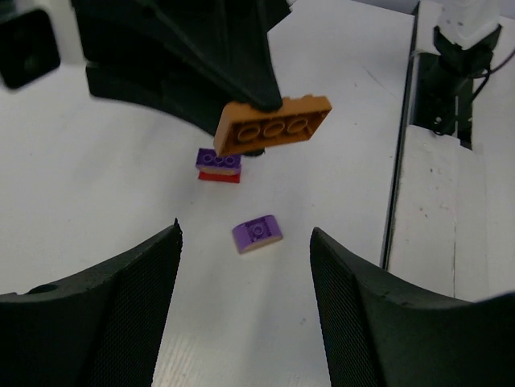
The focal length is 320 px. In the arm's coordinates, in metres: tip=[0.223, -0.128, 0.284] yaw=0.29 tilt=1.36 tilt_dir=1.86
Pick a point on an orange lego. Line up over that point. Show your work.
Orange lego: at (247, 129)
Going straight down, the gripper lands at: (244, 311)
Offset right in the image: about 0.001 m
Offset up in the image: about 0.058 m
Image right, in the arm's axes = (cos(yaw), sin(yaw)) = (cos(0.29), sin(0.29)) = (0.958, 0.286)
Image up, in the arm's axes = (-sin(yaw), cos(yaw)) = (-0.286, 0.958)
Move = offset right * image right + offset up * image up = 0.001 * (0.958, 0.286) + 0.058 * (-0.286, 0.958) = (-0.016, 0.056) m
Goal = tip + move = (0.223, -0.128) + (-0.016, 0.056) = (0.207, -0.072) m
Distance to move = sqrt((-0.016)^2 + 0.056^2) = 0.058 m
Lined up to begin with (within 0.02 m)? 0.058 >= 0.02, so no
